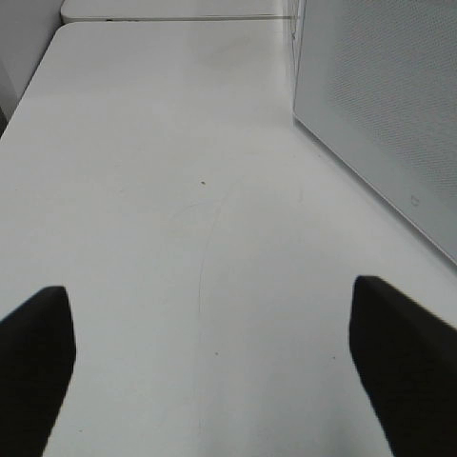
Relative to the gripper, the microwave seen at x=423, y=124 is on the right.
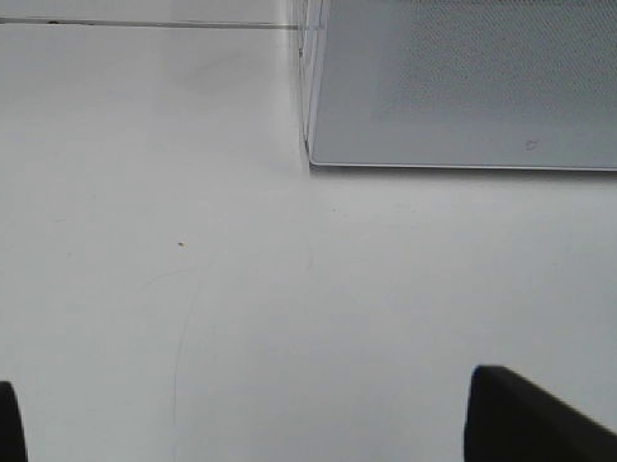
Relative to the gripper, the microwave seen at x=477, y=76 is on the right.
